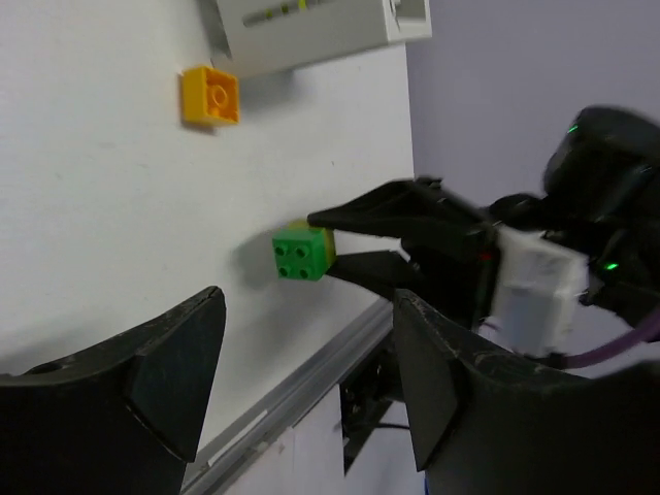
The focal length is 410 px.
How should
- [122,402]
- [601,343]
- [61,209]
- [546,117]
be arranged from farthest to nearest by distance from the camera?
[601,343], [546,117], [61,209], [122,402]

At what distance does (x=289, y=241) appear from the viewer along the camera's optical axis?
0.286 meters

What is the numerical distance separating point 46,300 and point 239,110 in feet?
0.626

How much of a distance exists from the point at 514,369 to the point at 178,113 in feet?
0.831

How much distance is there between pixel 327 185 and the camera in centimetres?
43.3

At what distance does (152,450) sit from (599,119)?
287mm

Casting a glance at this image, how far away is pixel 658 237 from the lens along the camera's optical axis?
0.254 metres

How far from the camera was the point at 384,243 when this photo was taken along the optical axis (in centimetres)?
57.1

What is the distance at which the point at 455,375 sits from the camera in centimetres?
7.7

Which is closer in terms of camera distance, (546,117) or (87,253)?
(87,253)

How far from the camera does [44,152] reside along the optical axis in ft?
0.634

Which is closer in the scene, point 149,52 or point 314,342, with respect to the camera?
point 149,52

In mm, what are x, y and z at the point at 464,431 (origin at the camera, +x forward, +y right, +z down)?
(73, 26, 33)

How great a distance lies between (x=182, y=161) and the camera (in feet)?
0.870

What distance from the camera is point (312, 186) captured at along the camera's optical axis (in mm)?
408

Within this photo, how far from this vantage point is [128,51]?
0.756 feet

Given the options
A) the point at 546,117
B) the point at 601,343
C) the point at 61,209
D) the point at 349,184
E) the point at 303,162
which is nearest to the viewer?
the point at 61,209

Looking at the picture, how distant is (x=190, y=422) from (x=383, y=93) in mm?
543

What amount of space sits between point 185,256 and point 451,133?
0.569 metres

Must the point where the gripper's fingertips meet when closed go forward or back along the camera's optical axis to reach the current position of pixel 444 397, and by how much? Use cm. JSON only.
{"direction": "back", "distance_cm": 6.6}

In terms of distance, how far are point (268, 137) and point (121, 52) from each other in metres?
0.136

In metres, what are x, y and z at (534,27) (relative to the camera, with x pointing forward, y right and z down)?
(0.605, 0.321, -0.339)

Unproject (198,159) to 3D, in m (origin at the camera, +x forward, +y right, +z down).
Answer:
(0.278, -0.085, -0.063)

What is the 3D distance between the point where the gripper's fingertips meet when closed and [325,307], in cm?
28.7

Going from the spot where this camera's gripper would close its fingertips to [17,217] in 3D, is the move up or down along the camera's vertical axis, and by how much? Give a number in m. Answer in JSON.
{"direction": "up", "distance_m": 0.033}

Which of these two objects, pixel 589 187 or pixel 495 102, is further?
pixel 495 102

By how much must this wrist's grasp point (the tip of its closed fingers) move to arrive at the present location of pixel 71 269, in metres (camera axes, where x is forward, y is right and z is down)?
(0.056, -0.123, -0.007)
